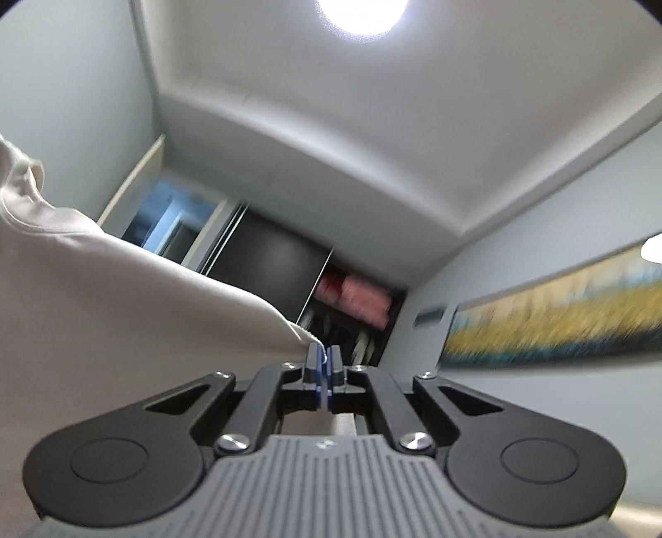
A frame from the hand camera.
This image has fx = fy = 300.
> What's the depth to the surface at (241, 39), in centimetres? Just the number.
161.5
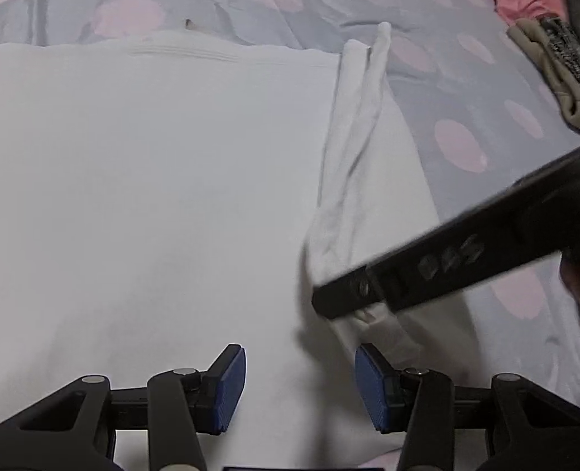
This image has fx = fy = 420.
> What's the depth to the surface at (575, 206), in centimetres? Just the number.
8.7
